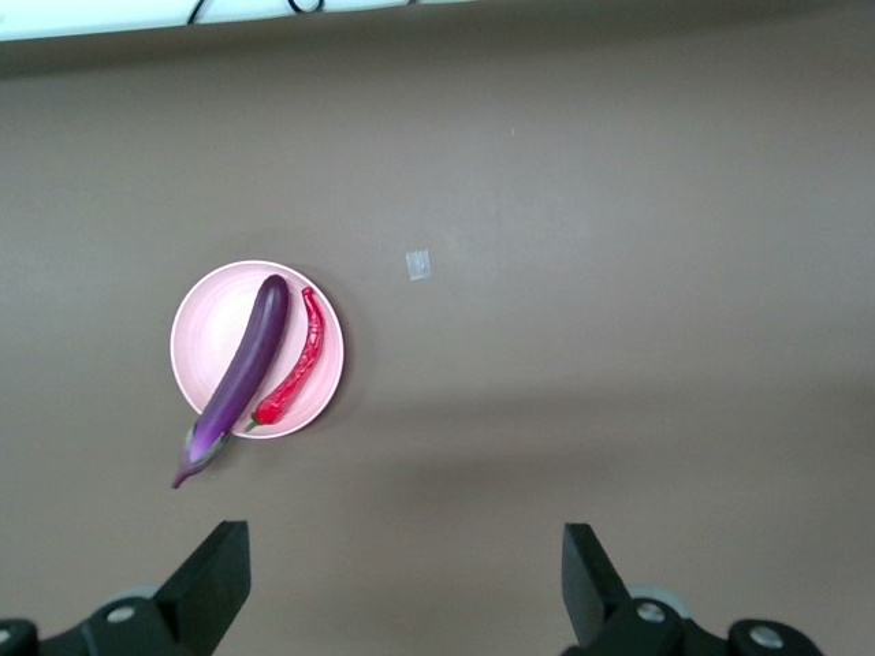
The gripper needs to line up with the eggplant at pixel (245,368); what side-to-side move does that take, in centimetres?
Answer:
left: 19.7
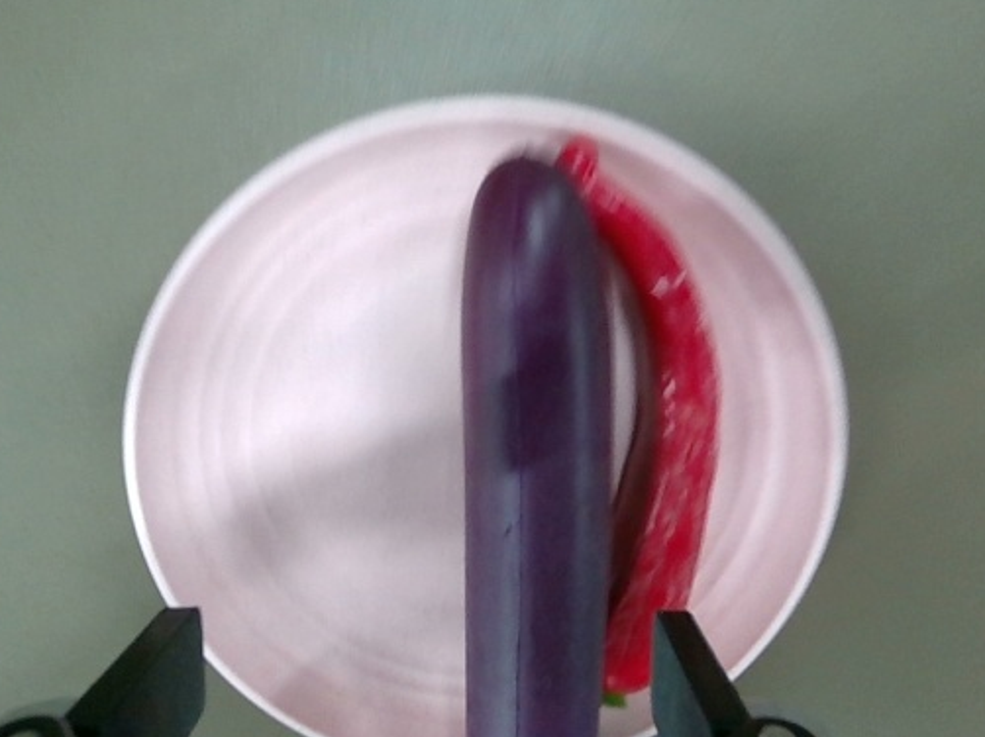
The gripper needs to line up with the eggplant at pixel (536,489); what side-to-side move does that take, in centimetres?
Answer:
right: 2.4
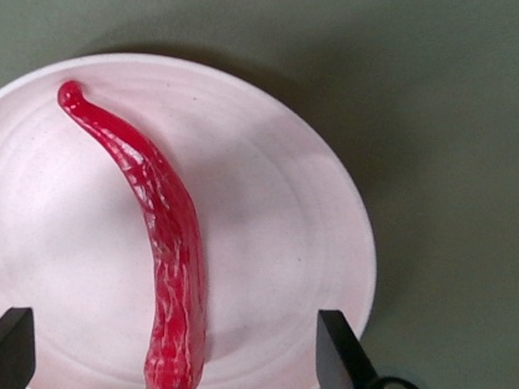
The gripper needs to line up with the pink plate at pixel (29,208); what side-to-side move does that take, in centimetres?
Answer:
left: 7.4
